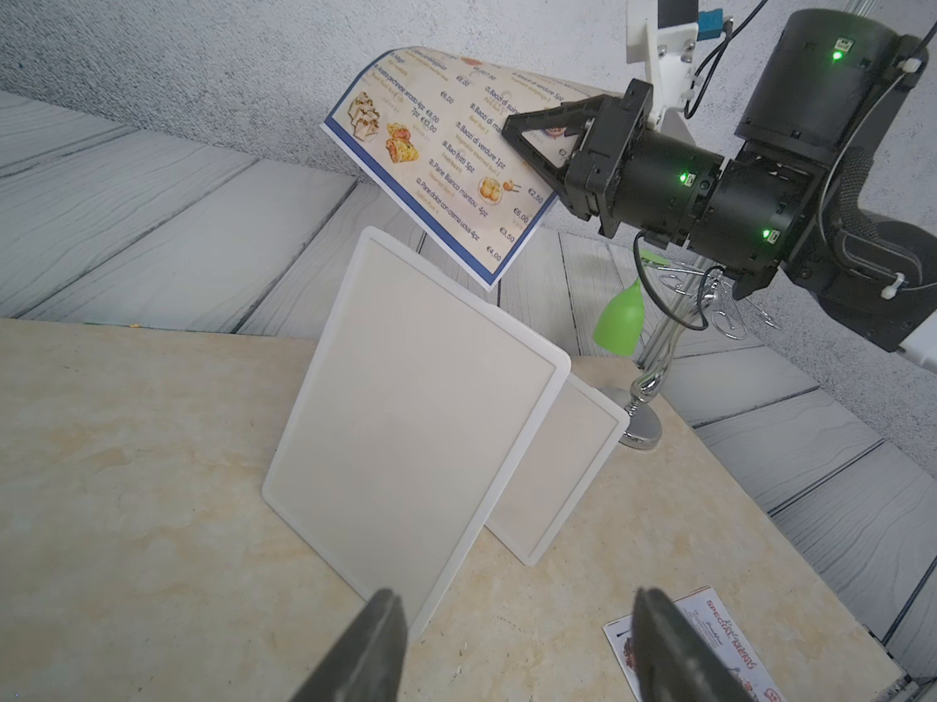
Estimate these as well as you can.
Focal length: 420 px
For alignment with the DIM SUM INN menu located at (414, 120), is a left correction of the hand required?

Yep

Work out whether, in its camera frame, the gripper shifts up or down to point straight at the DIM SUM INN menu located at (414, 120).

Up

